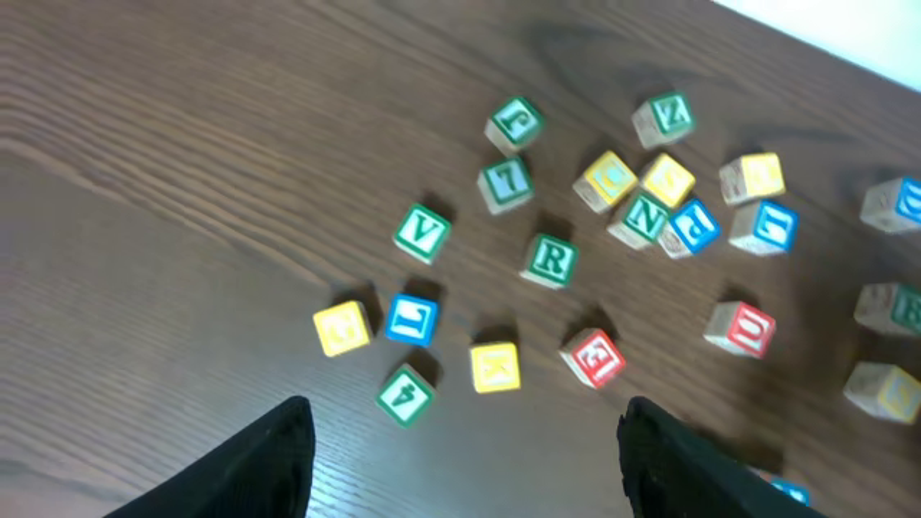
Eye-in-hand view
Given the yellow cube at 340,323 and the blue-faced cube at 766,223, the object that is smaller in reality is the yellow cube.
In the photo, the animal-picture cube at 602,186 appears, relative to the yellow cube at 340,323, more to the right.
In this shot, the vertical image direction of the animal-picture cube at 602,186 with respect to the yellow cube at 340,323 is up.
